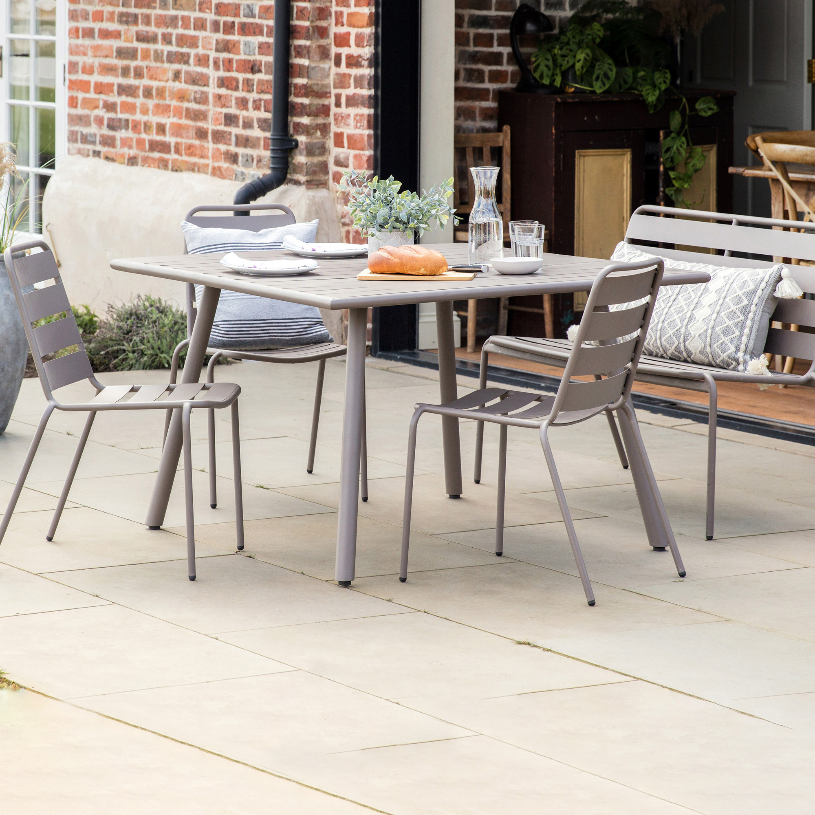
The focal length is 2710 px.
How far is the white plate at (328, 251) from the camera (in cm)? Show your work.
Opposite edges: (283, 246), (368, 249)
Physical size ≈ 24.6 cm
Size in pixels = √((368 − 283)² + (249 − 246)²) = 85 px
Distance from the camera = focal length × physical size ÷ size in pixels = 2710 × 24.6 ÷ 85 = 784.3 cm
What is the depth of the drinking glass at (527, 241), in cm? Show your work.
Opposite edges: (527, 220), (527, 256)
Physical size ≈ 9.6 cm
Size in pixels = 256 − 220 = 36 px
Distance from the camera = focal length × physical size ÷ size in pixels = 2710 × 9.6 ÷ 36 = 722.7 cm
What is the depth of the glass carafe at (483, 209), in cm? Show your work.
Opposite edges: (486, 166), (485, 263)
Physical size ≈ 26.5 cm
Size in pixels = √((486 − 485)² + (263 − 166)²) = 97 px
Distance from the camera = focal length × physical size ÷ size in pixels = 2710 × 26.5 ÷ 97 = 740.4 cm
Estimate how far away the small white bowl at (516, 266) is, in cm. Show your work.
Opposite edges: (491, 264), (542, 264)
Physical size ≈ 13.4 cm
Size in pixels = 542 − 491 = 51 px
Distance from the camera = focal length × physical size ÷ size in pixels = 2710 × 13.4 ÷ 51 = 712.0 cm
